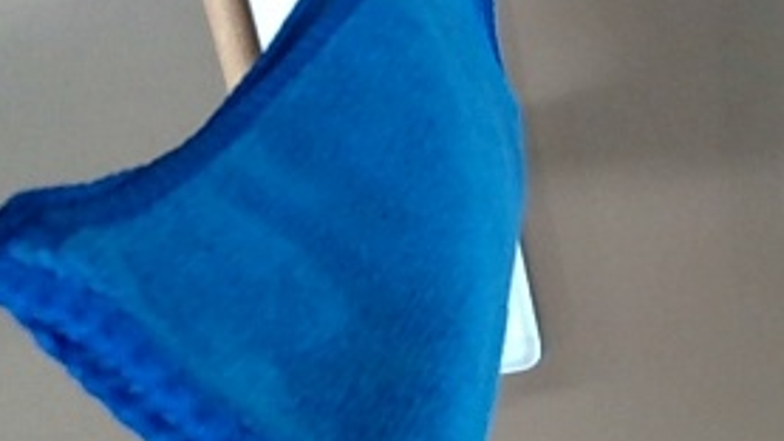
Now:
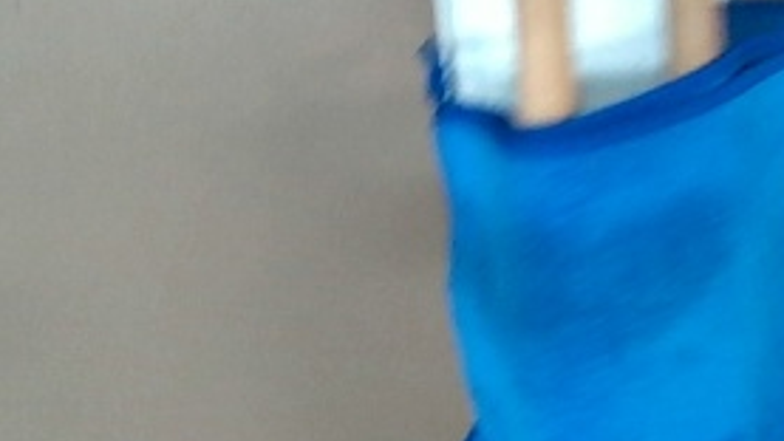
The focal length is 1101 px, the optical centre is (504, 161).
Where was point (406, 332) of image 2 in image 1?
hidden
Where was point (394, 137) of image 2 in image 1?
[211, 92]
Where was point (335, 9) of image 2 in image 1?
out of view
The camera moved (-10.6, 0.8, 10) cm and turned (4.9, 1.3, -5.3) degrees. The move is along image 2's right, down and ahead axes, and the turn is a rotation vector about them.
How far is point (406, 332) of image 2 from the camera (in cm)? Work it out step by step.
Same point in image 1: hidden, so can't triangulate
Depth ≈ 42.7 cm
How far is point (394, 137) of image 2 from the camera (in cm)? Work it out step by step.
Same point in image 1: (211, 92)
Lens distortion: small
Corrected for the turn = (211, 92) rotated by (-4.9, -1.3, 5.3) degrees = (188, 158)
Parallax in x = 188 - 394 = -206 px
Pixels from centre = 188 - 504 = -316 px
Depth = (focal length * move right - pixels from centre * move ahead) / parallax = (1101 * (-10.6) - (-316) * 10) / (-206) = (-11670.6 - (-3160)) / (-206) = -8510.6 / (-206) = 41.3 cm
